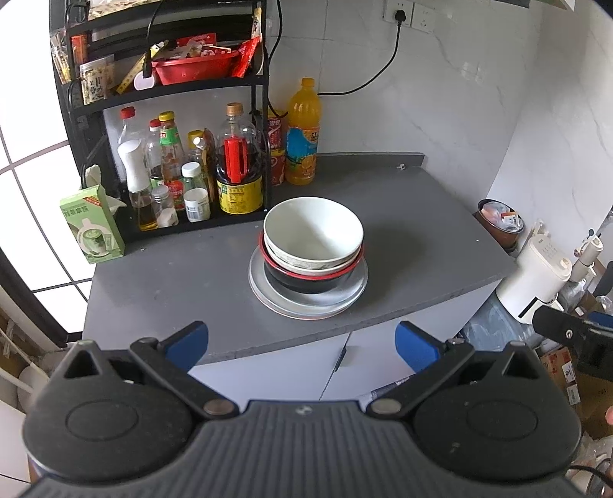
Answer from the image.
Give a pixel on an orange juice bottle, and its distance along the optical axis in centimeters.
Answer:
(303,134), 66.5 centimetres
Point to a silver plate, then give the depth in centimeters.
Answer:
(308,303), 45.4 centimetres
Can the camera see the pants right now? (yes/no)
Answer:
no
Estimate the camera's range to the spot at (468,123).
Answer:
about 88.1 centimetres
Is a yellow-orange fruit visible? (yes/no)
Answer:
no
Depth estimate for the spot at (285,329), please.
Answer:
about 46.8 centimetres
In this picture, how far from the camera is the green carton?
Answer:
about 45.8 centimetres
